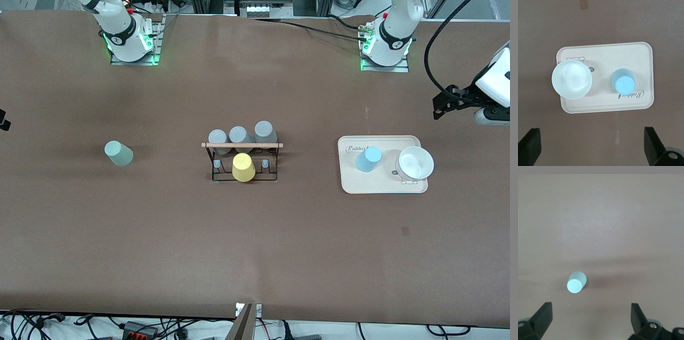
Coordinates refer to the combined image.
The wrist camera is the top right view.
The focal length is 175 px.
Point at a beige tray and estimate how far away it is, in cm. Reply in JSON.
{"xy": [639, 51], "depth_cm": 55.9}
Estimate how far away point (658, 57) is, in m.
0.562
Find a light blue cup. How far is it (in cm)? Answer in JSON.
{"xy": [623, 81], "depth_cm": 48.4}
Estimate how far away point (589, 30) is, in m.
0.552
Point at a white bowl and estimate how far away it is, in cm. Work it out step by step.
Pixel: (572, 80)
Edges: (551, 79), (592, 79)
Size in pixels = 592 - 551 = 41 px
Actual size: about 11.9 cm
Distance = focal length * actual size / size in pixels = 175 * 11.9 / 41 = 50.8 cm
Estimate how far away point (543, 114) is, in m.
0.586
